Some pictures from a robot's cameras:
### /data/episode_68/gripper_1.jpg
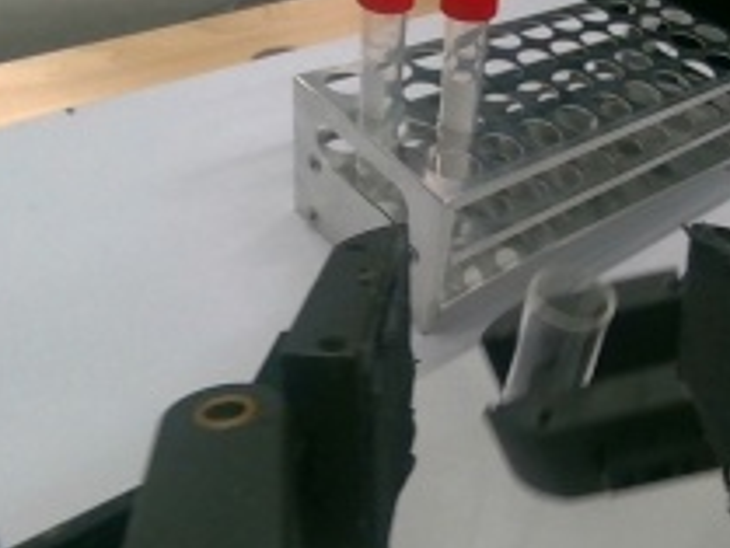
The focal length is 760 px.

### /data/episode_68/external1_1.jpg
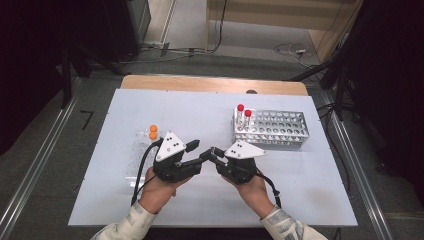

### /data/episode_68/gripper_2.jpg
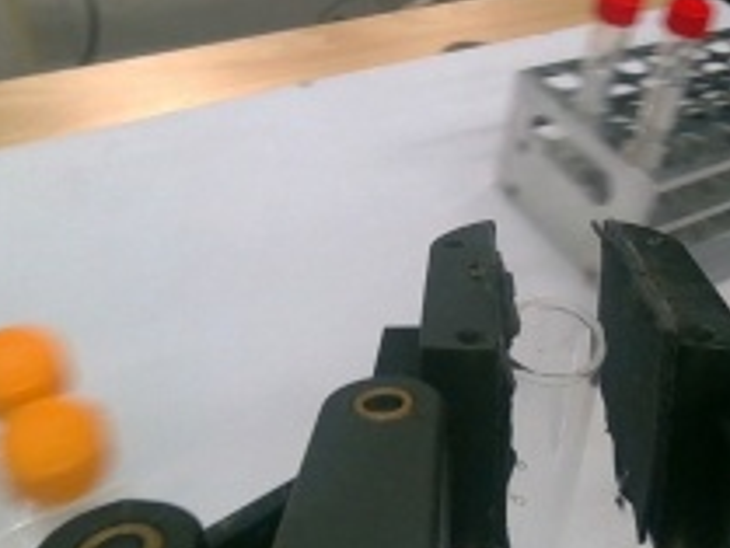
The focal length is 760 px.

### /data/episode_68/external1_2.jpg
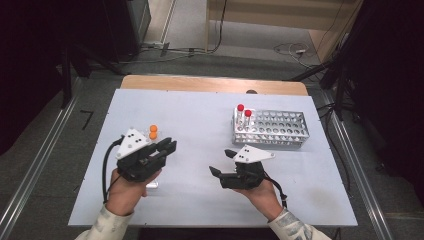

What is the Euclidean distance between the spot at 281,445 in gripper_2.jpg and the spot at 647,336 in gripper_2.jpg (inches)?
9.3
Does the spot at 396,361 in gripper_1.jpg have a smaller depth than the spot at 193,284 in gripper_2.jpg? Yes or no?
Yes
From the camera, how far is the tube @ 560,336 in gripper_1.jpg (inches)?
5.3
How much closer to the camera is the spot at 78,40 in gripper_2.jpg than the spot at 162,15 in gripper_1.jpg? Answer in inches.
11.3
